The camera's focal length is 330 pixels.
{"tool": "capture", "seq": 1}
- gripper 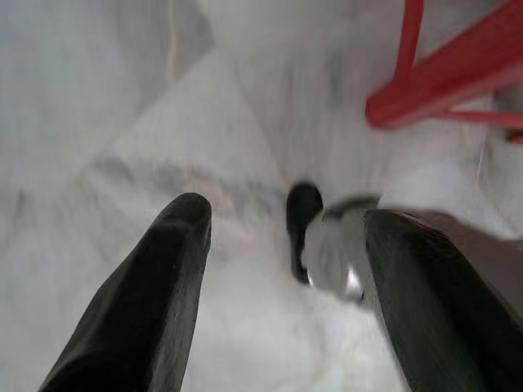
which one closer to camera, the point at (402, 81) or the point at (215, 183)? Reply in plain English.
From the camera's viewpoint, the closer of the point at (402, 81) and the point at (215, 183) is the point at (402, 81).
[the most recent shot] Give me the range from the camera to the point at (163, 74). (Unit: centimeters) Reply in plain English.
Along the camera's viewing axis, the point at (163, 74) is 62.5 cm out.
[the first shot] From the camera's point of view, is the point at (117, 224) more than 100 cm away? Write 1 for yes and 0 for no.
0
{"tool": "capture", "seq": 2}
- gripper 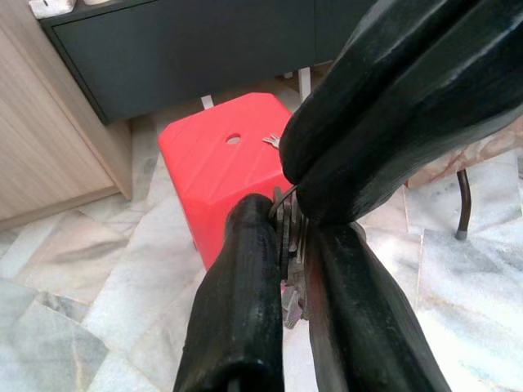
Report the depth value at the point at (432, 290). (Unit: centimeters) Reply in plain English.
Relative to the camera, the point at (432, 290) sits at a depth of 84.5 cm.
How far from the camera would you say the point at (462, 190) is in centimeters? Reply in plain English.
The photo places the point at (462, 190) at a depth of 86.8 cm.
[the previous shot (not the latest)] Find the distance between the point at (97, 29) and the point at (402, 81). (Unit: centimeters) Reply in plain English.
From the point at (97, 29) to the point at (402, 81) it is 55.3 cm.
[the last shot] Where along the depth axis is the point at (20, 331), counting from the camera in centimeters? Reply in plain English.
The photo places the point at (20, 331) at a depth of 92.2 cm.
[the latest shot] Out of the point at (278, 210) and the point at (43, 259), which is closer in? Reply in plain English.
Out of the point at (278, 210) and the point at (43, 259), closest to the camera is the point at (278, 210).
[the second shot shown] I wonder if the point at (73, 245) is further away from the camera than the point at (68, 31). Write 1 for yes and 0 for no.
1
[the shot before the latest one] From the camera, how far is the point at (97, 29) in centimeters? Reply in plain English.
In camera coordinates, the point at (97, 29) has a depth of 61.6 cm.
